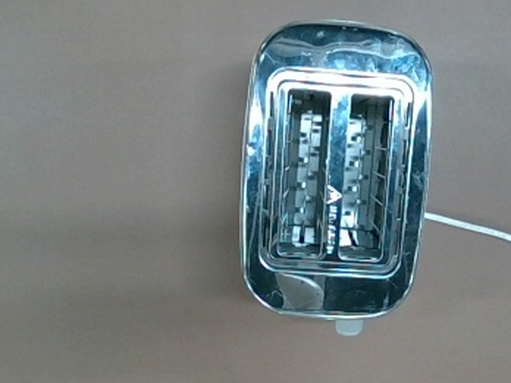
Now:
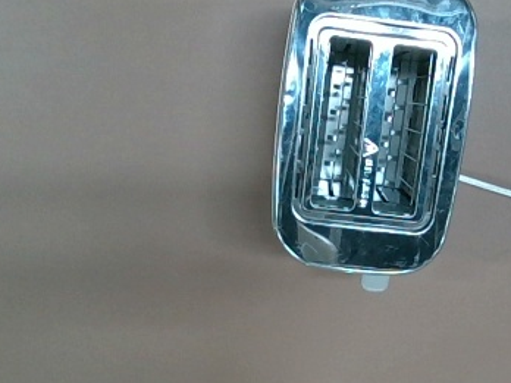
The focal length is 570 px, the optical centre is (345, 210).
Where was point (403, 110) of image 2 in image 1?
[370, 155]
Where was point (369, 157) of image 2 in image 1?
[333, 204]
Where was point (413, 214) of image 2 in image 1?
[380, 258]
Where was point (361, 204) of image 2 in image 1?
[328, 250]
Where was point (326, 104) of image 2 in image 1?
[294, 153]
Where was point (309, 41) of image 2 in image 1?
[269, 94]
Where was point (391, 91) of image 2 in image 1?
[357, 137]
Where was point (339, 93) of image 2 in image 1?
[307, 140]
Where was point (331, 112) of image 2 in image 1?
[299, 159]
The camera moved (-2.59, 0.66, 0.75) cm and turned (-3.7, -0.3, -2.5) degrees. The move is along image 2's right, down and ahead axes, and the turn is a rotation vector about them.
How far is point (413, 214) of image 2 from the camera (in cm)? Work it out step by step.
Same point in image 1: (380, 258)
Lens distortion: small
Corrected for the turn = (380, 258) rotated by (3.7, 0.3, 2.5) degrees = (382, 223)
Shift in x = 382 - 413 = -31 px
Pixels from centre = 382 - 345 = 37 px
Depth = (focal length * move right - pixels from centre * move ahead) / shift = (570 * (-2.59) - 37 * 0.75) / (-31) = (-1476.3 - 27.75) / (-31) = -1504.05 / (-31) = 48.5 cm
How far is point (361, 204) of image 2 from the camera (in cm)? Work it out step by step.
Same point in image 1: (328, 250)
Lens distortion: small
Corrected for the turn = (328, 250) rotated by (3.7, 0.3, 2.5) degrees = (330, 212)
Shift in x = 330 - 361 = -31 px
Pixels from centre = 330 - 345 = -15 px
Depth = (focal length * move right - pixels from centre * move ahead) / shift = (570 * (-2.59) - (-15) * 0.75) / (-31) = (-1476.3 - (-11.25)) / (-31) = -1465.05 / (-31) = 47.3 cm
